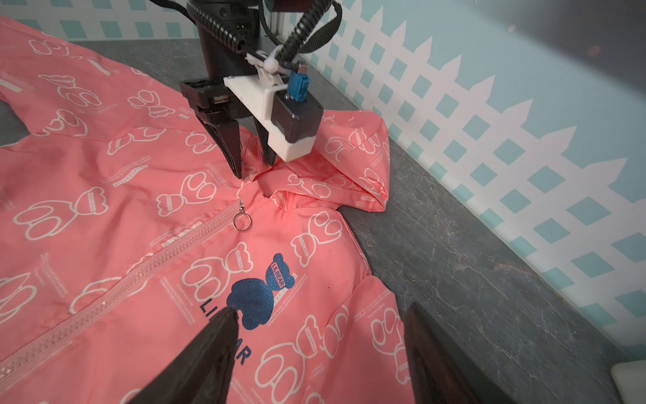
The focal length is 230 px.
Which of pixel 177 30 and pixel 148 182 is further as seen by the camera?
pixel 177 30

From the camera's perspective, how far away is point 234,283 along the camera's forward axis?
23.2 centimetres

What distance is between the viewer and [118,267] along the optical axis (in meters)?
0.217

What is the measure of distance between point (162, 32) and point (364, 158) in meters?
0.575

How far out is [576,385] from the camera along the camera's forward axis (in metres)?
0.264

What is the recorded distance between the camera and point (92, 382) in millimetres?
168

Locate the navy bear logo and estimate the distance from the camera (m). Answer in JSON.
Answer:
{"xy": [258, 301], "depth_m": 0.228}

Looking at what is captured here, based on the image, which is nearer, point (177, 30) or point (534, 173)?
point (534, 173)

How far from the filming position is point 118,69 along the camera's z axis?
0.360 m

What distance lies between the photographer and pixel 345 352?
21.8 centimetres

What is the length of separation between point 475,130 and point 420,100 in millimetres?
114

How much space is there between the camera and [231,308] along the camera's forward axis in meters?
0.092

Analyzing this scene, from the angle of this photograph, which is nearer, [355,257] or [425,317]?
[425,317]

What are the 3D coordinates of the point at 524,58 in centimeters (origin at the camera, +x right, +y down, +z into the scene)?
(29.7, -18.5, 32.4)

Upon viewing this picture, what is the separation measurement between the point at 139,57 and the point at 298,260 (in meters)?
0.489

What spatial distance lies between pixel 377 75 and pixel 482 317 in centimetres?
45.3

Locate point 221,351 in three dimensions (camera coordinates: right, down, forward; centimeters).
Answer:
(-3.5, 5.3, 8.3)

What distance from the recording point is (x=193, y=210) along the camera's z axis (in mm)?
270
